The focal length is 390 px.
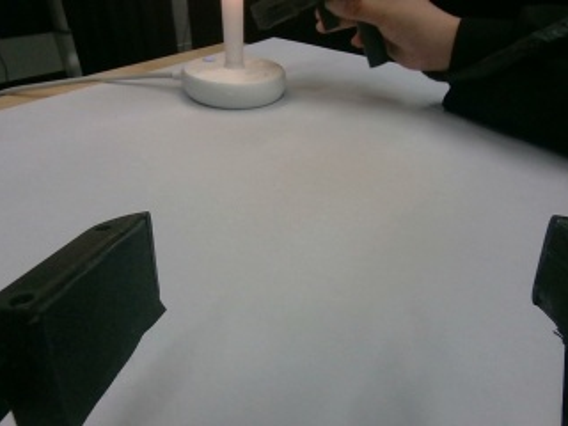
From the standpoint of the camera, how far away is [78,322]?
70 millimetres

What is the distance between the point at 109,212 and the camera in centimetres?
26.8

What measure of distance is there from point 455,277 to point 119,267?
0.657 feet

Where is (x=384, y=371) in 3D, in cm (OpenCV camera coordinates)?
(4.6, 7.3, 17.4)

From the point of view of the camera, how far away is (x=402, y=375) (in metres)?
0.17

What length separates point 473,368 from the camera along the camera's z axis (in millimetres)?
176

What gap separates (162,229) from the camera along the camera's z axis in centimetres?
25.4

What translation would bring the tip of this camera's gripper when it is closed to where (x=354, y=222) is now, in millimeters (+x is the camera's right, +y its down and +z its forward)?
(32, -1, 153)

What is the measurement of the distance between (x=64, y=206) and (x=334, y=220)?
0.606ft

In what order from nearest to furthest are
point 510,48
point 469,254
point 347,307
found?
point 347,307 < point 469,254 < point 510,48

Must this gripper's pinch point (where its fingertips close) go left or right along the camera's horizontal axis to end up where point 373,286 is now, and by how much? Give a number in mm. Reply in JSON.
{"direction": "right", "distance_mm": 34}

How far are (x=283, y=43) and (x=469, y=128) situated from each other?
40.0 centimetres

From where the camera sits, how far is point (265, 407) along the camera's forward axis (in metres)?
0.16

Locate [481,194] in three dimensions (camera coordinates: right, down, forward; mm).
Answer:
(160, -15, 300)

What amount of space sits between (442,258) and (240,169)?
171 millimetres

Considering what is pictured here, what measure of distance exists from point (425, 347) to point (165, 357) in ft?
0.40

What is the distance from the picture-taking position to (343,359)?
179 mm

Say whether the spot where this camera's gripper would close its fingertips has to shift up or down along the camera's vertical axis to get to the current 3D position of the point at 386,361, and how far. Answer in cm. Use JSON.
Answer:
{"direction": "down", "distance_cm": 6.2}

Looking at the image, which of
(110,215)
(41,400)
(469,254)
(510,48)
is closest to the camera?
(41,400)

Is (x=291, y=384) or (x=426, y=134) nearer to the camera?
(x=291, y=384)

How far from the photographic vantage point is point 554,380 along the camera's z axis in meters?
0.17

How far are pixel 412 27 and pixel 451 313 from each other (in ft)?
0.98

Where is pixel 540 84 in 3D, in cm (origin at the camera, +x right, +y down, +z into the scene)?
(24.4, -12.3, 34.9)

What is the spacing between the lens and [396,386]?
6.63 inches

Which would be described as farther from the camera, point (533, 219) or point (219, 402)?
point (533, 219)

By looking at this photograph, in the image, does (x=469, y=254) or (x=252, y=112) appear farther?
(x=252, y=112)

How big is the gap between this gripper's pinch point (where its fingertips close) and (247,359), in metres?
0.10
